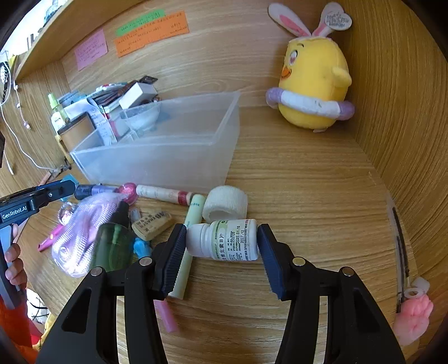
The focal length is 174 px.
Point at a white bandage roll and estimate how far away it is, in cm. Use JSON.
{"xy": [225, 207], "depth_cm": 14.0}
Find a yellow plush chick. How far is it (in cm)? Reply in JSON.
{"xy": [314, 81], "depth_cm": 18.9}
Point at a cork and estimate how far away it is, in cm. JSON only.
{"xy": [153, 223], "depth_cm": 16.0}
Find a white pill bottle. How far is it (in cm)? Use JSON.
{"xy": [224, 239], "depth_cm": 10.6}
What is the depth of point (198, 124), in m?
0.306
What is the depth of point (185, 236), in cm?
11.3
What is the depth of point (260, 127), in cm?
30.4
